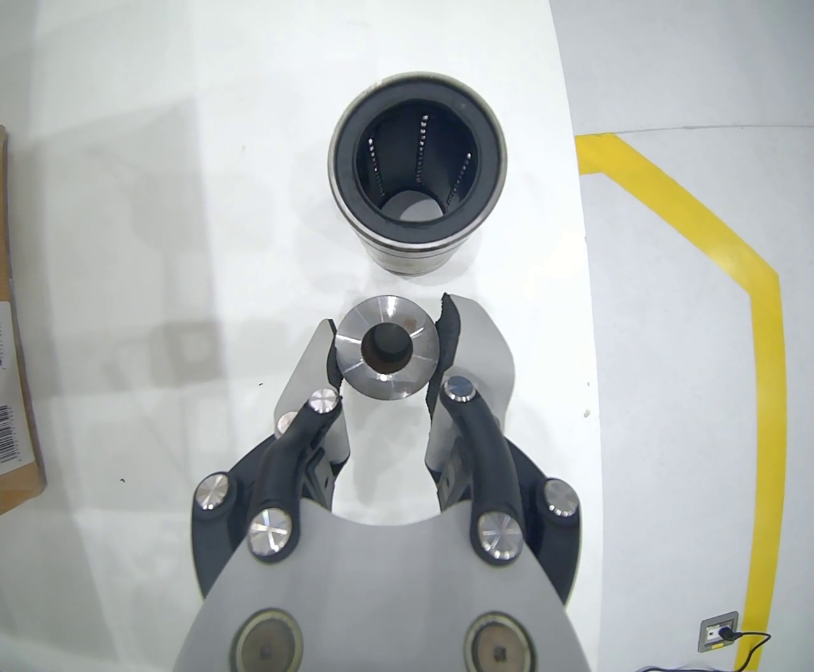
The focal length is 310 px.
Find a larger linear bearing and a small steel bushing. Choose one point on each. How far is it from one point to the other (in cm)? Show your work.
Larger linear bearing: pixel (415, 247), depth ≈ 8.6 cm
Small steel bushing: pixel (388, 347), depth ≈ 10.3 cm
Offset in the image plane ≈ 3.1 cm
Depth offset = 10.3 - 8.6 = 1.7 cm
Distance = sqrt(offset in the image plane^2 + depth offset^2) = sqrt(3.1^2 + 1.7^2) = 3.5 cm
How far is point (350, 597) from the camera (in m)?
0.049
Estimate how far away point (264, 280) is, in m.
0.160
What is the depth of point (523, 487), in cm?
7.3
